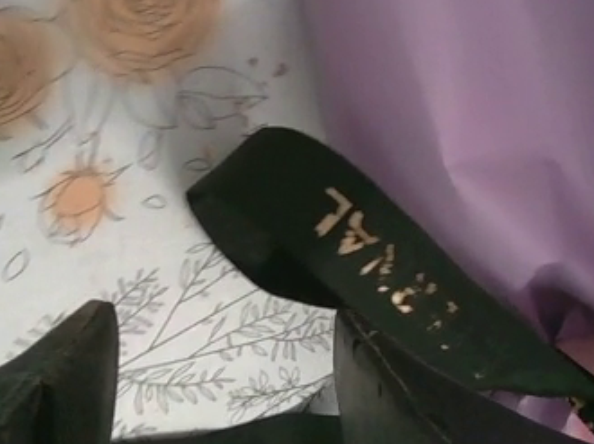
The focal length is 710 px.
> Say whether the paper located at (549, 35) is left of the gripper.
No
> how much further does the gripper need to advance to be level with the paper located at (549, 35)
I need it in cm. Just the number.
5
